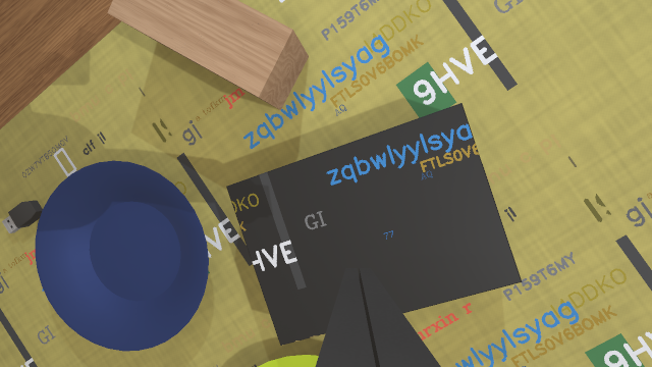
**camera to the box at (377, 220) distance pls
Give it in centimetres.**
19.6 centimetres

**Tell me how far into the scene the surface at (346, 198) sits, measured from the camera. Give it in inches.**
7.8 inches

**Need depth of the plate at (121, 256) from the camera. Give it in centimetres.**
25.7 centimetres

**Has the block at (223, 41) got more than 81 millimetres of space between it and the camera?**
yes

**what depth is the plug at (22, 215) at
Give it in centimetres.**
26.1 centimetres

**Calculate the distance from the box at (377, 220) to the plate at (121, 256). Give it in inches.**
8.0 inches

